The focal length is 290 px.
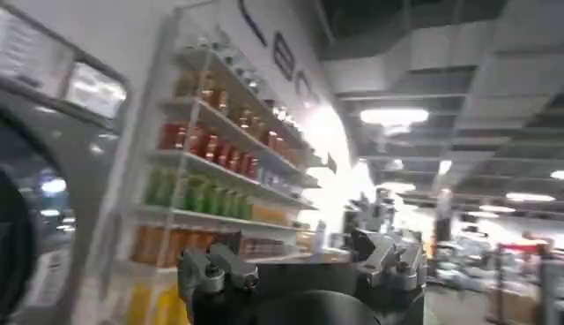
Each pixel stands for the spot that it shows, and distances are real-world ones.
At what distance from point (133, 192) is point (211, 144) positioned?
0.549 meters

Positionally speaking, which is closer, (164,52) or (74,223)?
(74,223)

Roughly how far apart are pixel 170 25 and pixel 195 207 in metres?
1.174

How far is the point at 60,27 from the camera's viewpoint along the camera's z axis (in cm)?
128.3

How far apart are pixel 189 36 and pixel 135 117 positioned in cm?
68.4

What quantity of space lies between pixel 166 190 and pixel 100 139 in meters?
1.015

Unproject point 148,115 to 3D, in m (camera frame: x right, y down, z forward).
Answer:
(-0.802, -0.309, 1.699)

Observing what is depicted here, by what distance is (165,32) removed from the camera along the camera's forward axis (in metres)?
1.829

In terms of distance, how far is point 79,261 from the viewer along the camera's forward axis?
0.650 metres

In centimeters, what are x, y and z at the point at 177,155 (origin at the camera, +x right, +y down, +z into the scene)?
(-58.1, -6.6, 156.9)

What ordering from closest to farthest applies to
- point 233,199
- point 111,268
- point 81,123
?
point 81,123 → point 111,268 → point 233,199

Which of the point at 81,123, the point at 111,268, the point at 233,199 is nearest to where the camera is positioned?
the point at 81,123

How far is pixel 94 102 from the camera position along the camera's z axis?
2.033 feet

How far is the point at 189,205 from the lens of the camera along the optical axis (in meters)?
1.712

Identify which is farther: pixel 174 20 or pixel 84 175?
pixel 174 20

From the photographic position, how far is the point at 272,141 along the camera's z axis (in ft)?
8.894

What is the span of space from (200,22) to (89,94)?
164.4 centimetres

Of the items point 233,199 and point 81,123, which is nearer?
point 81,123

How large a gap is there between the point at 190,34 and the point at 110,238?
135.6 centimetres

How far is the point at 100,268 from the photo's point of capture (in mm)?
1504

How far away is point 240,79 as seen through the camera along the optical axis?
1991mm

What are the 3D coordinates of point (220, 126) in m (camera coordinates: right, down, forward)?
(-0.437, -0.279, 1.969)

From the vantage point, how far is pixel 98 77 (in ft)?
2.031
